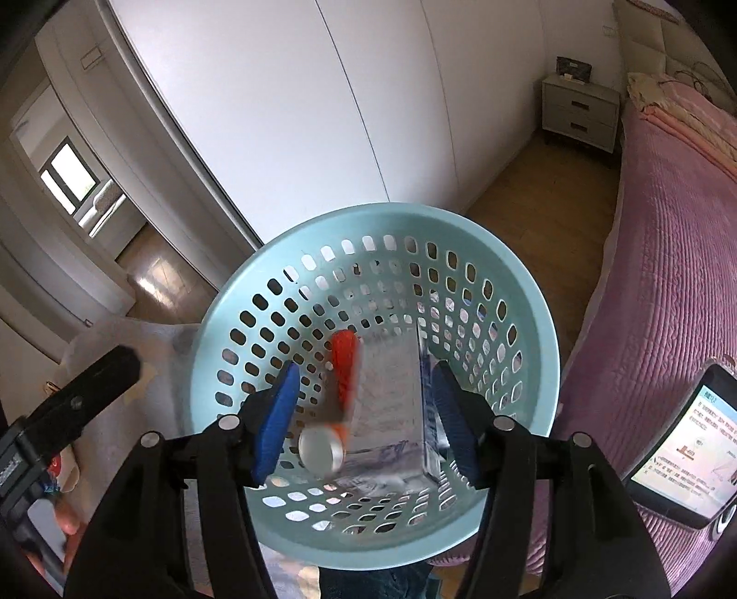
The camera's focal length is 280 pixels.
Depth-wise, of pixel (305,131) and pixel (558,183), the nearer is pixel (305,131).
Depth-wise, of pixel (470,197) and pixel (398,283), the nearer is pixel (398,283).
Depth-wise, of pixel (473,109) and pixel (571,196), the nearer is pixel (473,109).
